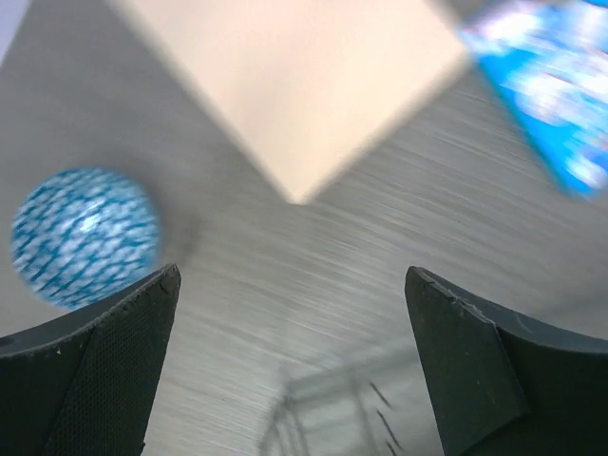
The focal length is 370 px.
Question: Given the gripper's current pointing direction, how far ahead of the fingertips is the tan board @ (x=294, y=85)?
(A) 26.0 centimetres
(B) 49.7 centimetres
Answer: (A)

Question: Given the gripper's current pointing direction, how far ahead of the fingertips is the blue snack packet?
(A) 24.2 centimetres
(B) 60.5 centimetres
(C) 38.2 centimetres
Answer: (A)

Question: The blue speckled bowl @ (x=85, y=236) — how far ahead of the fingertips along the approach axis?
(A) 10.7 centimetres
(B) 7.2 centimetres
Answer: (A)

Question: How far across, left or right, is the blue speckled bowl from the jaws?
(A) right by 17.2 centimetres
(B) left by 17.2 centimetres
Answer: (B)

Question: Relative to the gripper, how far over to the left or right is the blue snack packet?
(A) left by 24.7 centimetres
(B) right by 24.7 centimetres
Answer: (B)

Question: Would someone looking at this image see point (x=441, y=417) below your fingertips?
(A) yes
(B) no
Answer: (A)

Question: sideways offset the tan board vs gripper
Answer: left by 0.4 centimetres

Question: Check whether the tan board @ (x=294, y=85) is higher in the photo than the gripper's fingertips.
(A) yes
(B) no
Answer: (A)

